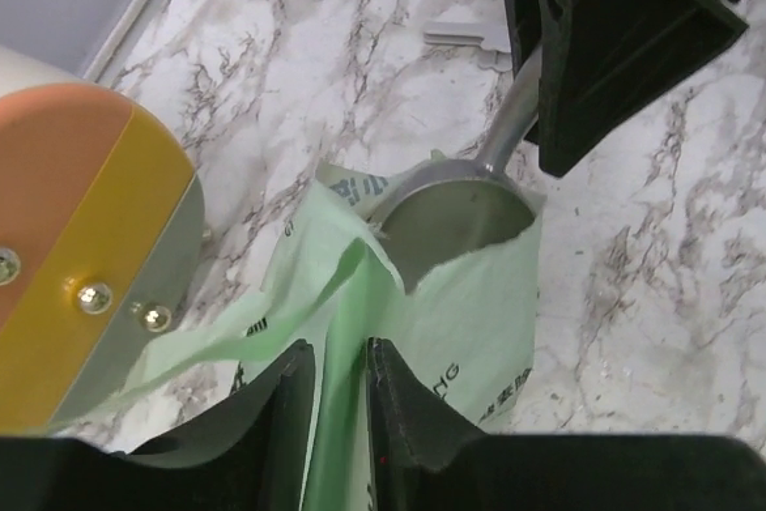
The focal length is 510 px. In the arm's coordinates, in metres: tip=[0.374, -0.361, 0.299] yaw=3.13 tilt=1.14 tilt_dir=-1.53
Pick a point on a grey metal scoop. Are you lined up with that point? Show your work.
Grey metal scoop: pixel (459, 207)
Spot straight below the gripper: (389, 397)
Offset right in the picture ≈ 0.043 m
Offset up in the picture ≈ 0.071 m
Picture right, in the arm's axes = (cos(yaw), sin(yaw)) = (cos(3.13), sin(3.13)) = (-1.000, 0.012)
Picture up, in the arm's axes = (-sin(yaw), cos(yaw)) = (-0.012, -1.000)
Move = offset right · picture right + offset up · picture up = 0.043 · (-1.000, 0.012) + 0.071 · (-0.012, -1.000) = (-0.044, -0.070) m
Goal = tip + move = (0.374, -0.361) + (-0.044, -0.070) = (0.330, -0.431) m
Length of the move = √((-0.044)² + (-0.070)²) = 0.083 m
Lined up (within 0.02 m)? 0.083 ≥ 0.02, so no
